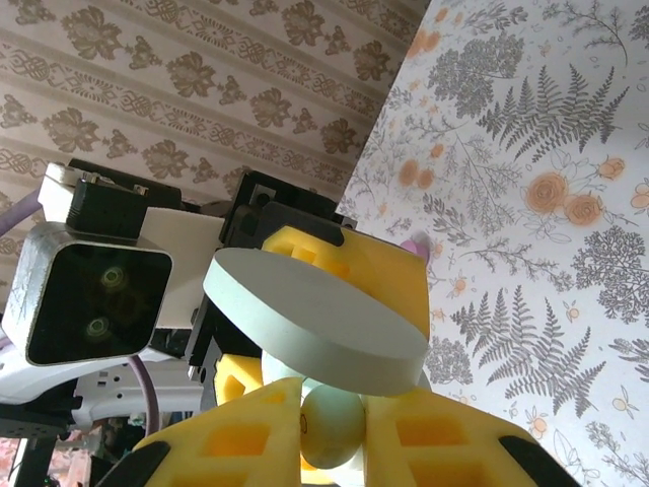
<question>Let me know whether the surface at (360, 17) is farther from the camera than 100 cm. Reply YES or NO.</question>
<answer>NO.</answer>
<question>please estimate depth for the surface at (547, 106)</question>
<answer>39.7 cm.</answer>
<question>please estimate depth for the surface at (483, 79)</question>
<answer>48.0 cm.</answer>
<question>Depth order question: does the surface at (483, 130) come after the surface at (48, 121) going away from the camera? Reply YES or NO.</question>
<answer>NO.</answer>
